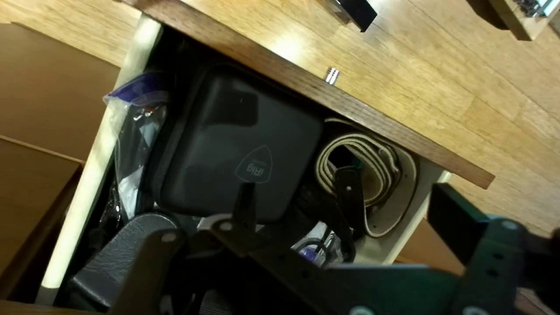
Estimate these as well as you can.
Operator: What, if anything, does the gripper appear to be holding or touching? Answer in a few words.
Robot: Nothing clearly visible
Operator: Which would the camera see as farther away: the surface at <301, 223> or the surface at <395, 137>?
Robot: surface at <301, 223>
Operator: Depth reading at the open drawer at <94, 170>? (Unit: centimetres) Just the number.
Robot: 22.2
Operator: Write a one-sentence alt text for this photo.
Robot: A dark robot gripper reaches over an open drawer holding a black square case, a coiled strap and other items, above a light wood floor.
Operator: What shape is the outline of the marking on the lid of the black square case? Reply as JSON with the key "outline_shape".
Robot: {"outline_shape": "rounded triangle"}
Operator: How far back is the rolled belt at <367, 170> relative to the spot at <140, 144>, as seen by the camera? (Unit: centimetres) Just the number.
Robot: 9.2
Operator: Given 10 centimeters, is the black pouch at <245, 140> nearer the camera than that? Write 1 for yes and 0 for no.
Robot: 0
